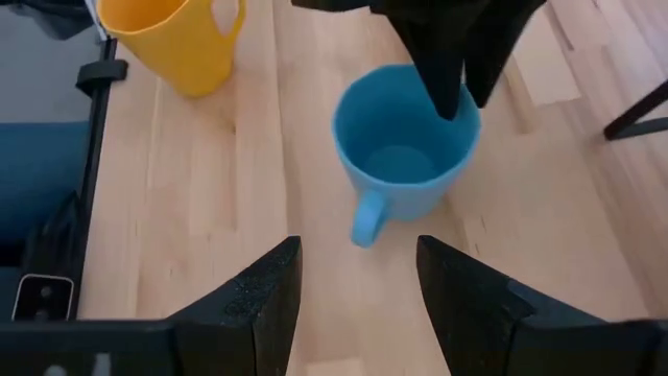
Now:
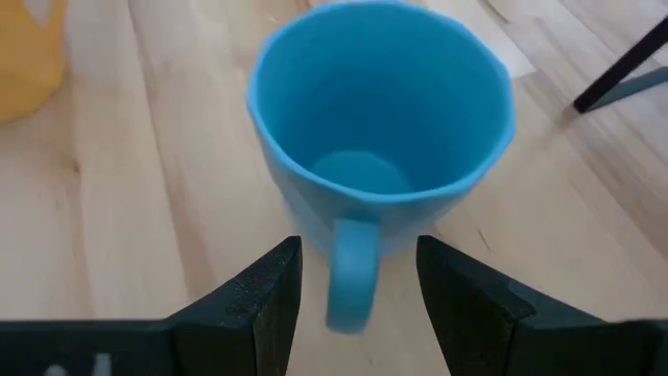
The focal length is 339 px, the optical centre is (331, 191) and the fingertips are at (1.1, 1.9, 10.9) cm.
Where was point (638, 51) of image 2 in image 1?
[649, 100]
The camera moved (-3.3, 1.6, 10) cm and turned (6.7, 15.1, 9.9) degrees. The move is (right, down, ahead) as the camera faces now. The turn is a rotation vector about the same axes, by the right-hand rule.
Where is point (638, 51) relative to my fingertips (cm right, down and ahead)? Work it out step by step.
Match in image 1: (649, 100)
Lens distortion: small
Without the rotation = (649, 100) rotated by (-6.7, -15.1, -9.9) degrees = (494, 117)
Parallax in x = 494 - 638 = -144 px
Pixels from centre = 494 - 331 = 163 px
Depth = (focal length * move right - pixels from centre * move ahead) / parallax = (339 * (-3.3) - 163 * 10) / (-144) = (-1118.7 - 1630) / (-144) = -2748.7 / (-144) = 19.1 cm
Right of the camera: about 17.5 cm
Down from the camera: about -8.0 cm
Offset = (right, down, depth) - fingertips = (17.5, -8.0, 19.1) - (1.1, 1.9, 10.9) = (16.4, -9.9, 8.2) cm
Between the fingers? no
